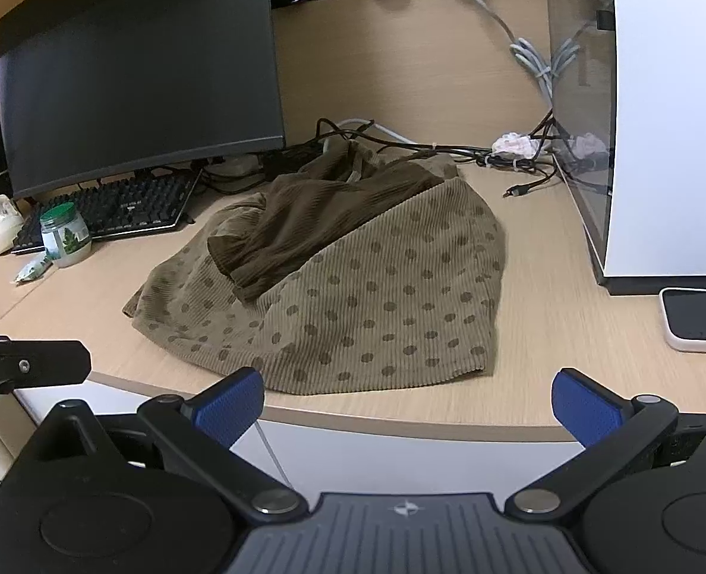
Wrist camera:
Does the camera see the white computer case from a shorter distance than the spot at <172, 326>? Yep
